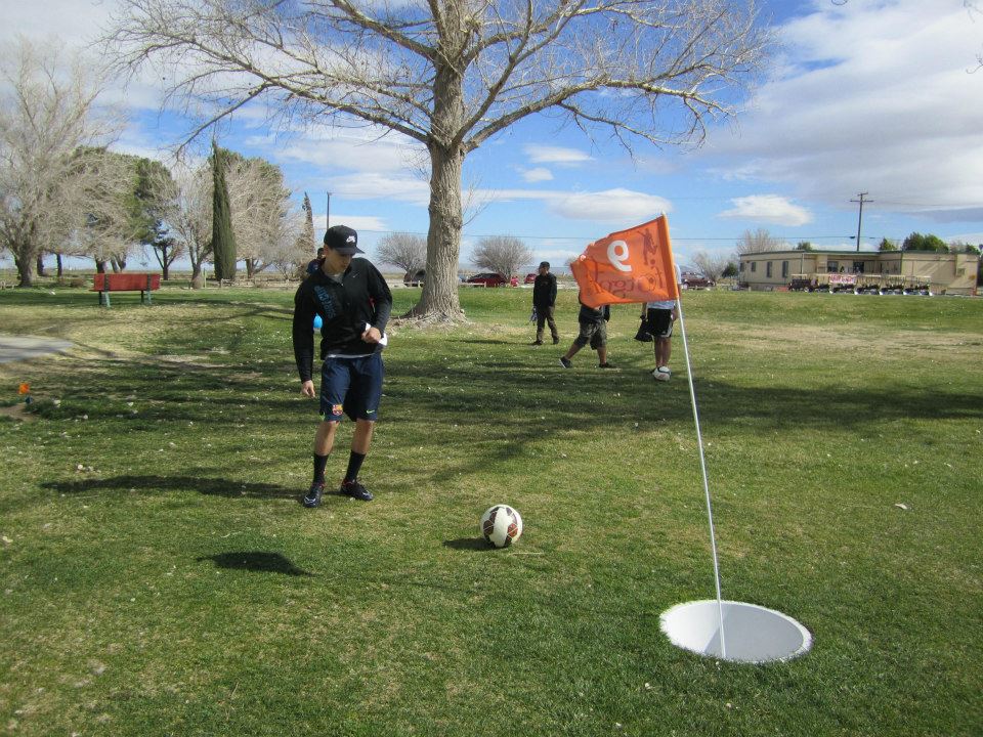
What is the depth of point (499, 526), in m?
4.95
